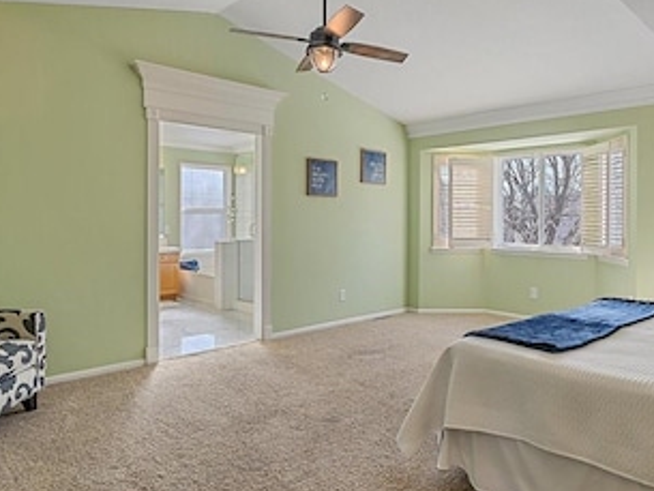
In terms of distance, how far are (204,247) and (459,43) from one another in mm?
5819

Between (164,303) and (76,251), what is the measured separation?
378cm

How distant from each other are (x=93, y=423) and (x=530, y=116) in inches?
189

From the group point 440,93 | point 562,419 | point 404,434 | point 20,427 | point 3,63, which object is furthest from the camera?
point 440,93

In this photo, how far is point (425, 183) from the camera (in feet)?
22.1

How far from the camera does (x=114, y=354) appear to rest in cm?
458

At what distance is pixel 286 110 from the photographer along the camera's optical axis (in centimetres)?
559

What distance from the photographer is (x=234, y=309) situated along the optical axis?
737cm

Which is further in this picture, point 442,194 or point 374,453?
point 442,194

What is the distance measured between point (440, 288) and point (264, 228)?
8.29 ft

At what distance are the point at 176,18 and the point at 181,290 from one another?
15.0 ft

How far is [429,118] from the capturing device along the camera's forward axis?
641 cm

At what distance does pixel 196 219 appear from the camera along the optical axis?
913 cm

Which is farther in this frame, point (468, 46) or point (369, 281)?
point (369, 281)

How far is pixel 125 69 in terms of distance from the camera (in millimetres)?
4593

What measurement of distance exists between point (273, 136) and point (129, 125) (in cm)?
137

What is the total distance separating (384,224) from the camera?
659 centimetres

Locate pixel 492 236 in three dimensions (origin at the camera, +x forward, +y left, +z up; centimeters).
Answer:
(665, -214, 11)

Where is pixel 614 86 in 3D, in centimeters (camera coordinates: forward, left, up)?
(468, -266, 146)

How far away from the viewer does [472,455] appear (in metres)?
2.28

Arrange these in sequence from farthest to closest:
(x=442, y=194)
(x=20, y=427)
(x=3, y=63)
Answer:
(x=442, y=194), (x=3, y=63), (x=20, y=427)

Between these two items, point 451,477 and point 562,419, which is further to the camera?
point 451,477

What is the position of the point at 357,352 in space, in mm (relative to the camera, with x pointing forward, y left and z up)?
(4910, -314, -979)
